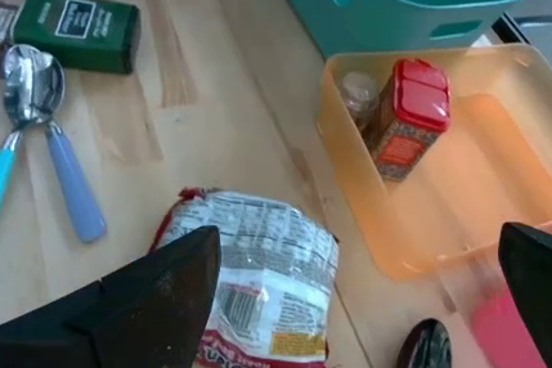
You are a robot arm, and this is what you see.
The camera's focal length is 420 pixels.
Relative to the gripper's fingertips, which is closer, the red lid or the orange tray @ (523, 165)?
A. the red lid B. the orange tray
A.
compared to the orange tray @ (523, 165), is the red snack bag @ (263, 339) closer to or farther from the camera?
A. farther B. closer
B.
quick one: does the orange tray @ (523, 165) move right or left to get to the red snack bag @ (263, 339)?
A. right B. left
B.
